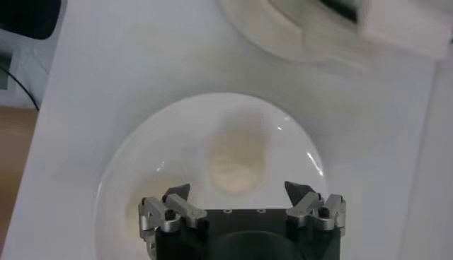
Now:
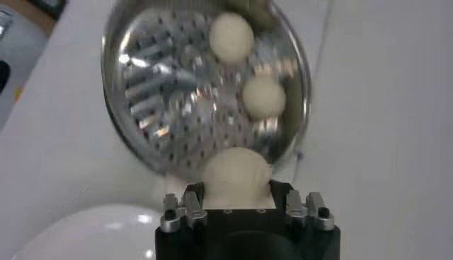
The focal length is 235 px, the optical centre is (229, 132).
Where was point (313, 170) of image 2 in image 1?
out of view
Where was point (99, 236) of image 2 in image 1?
[208, 141]
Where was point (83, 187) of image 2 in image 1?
[180, 79]
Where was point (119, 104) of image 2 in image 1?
out of view
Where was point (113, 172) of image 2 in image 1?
[214, 59]
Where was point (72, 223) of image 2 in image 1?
[176, 121]
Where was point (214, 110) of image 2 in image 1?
out of view
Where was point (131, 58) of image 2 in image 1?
out of view
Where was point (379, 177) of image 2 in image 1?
out of view
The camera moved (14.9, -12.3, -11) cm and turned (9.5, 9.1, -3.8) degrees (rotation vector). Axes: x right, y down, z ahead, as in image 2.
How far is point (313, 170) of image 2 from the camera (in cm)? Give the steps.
Match in image 1: out of view, so can't triangulate
Depth by eye ≈ 56.4 cm
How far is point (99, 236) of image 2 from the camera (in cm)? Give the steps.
Match in image 1: (208, 141)
Lens distortion: small
With the camera's turn undone = (208, 141) rotated by (-9.5, -9.1, 3.8) degrees = (167, 179)
Parallax in x = 167 − 99 = 68 px
Pixels from centre = 167 − 229 = -62 px
Depth = (focal length × move right − pixels from centre × move ahead) ÷ parallax = (235 × 14.9 − (-62) × (-11)) ÷ 68 = (3501.5 − 682) ÷ 68 = 2819.5 ÷ 68 = 41.5 cm
